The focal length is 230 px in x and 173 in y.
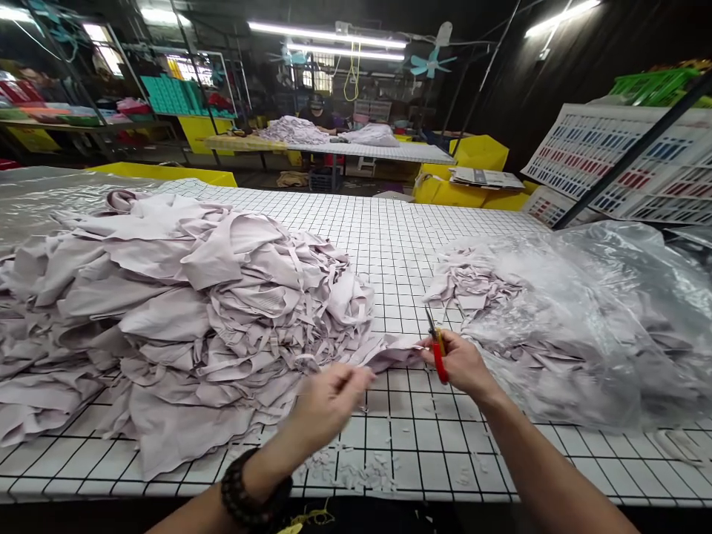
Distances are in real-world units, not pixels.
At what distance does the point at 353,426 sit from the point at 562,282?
0.546m

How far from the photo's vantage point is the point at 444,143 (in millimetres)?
2888

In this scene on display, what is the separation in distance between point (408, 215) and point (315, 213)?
0.415 meters

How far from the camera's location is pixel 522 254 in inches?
24.27

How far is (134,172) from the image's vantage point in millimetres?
1444

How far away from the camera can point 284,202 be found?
1.057m

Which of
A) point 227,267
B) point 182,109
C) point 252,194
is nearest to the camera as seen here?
point 227,267

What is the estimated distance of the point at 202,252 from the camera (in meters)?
0.331

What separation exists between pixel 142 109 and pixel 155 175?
1837mm

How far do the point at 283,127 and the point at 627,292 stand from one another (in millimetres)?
2911

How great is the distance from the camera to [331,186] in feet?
8.365

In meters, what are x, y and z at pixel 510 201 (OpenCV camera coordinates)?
(1.091, -0.615, 1.635)

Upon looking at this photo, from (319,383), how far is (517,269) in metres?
0.558

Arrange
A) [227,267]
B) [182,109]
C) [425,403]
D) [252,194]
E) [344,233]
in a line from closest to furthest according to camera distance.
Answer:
[227,267] → [425,403] → [344,233] → [252,194] → [182,109]

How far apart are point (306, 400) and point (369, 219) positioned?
0.880 m

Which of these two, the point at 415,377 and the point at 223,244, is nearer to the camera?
the point at 223,244

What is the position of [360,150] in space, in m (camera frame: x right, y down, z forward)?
(0.044, -1.564, 2.353)

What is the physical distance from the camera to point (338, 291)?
470 mm

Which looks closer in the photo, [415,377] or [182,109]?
[415,377]

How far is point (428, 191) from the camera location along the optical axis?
5.810 ft

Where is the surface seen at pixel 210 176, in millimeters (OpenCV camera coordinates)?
(-823, -684, 1341)

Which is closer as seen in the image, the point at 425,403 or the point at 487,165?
the point at 425,403

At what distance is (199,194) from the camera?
1.052 metres
